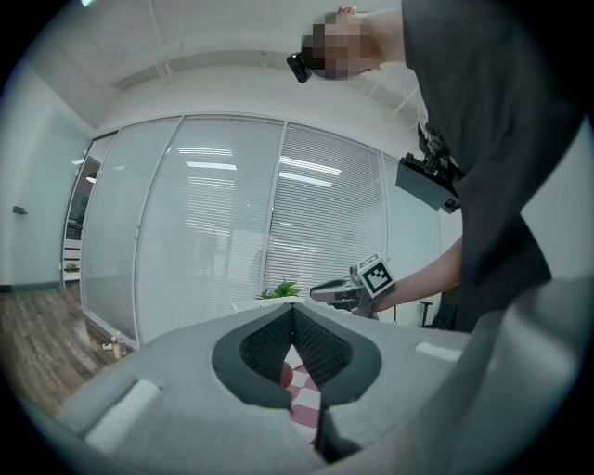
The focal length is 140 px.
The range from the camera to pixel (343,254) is 111 centimetres.
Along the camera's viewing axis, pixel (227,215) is 100 centimetres out.
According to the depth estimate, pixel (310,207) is 112 centimetres from the camera.
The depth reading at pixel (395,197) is 130 centimetres.
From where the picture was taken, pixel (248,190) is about 105 centimetres away.
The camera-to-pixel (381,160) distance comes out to 132 centimetres.
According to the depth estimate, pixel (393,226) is 124 centimetres from the camera.
